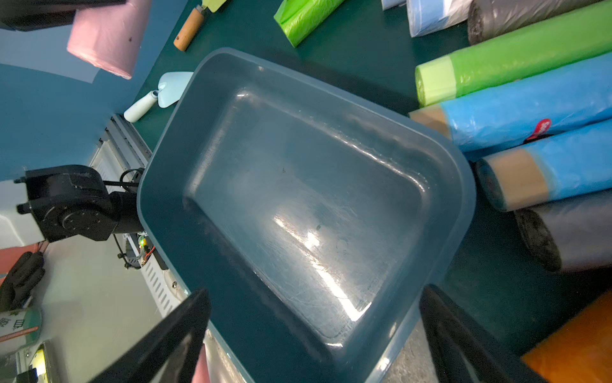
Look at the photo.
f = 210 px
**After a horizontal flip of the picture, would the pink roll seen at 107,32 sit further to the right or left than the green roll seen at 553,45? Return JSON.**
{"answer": "right"}

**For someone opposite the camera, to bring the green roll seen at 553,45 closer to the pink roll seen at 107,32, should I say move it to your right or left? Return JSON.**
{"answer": "right"}

